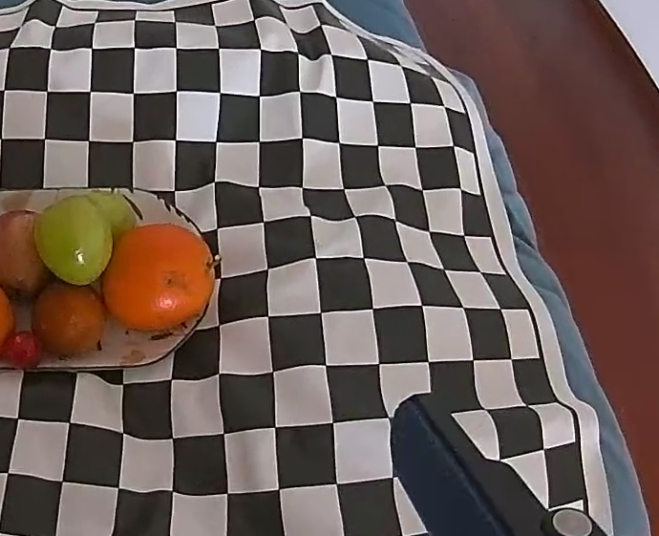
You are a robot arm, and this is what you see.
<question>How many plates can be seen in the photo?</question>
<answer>There is one plate.</answer>
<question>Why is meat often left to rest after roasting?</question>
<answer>Resting lets the juices settle back into the meat so it stays moist when cut.</answer>
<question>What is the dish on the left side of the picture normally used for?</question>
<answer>Holding or serving food</answer>
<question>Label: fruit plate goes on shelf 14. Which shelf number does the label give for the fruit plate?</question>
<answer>Shelf 14</answer>
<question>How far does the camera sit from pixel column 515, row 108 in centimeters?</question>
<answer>Approximately 166.3 cm.</answer>
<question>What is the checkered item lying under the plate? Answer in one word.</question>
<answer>Tablecloth</answer>
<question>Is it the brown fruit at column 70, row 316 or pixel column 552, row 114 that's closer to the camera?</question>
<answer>The brown fruit at column 70, row 316.</answer>
